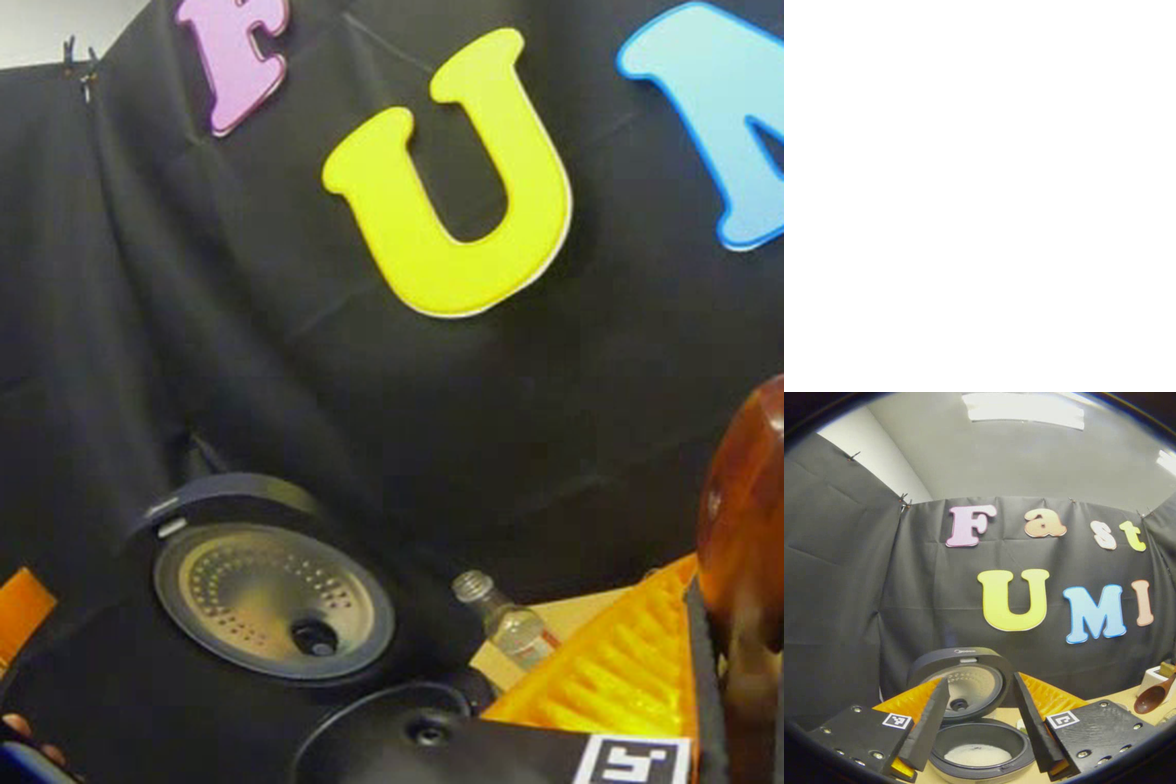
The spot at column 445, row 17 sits 72.8 cm from the camera.
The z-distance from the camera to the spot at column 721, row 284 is 62.7 cm.
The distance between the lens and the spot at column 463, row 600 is 61.6 cm.
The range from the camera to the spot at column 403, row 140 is 79.3 cm.
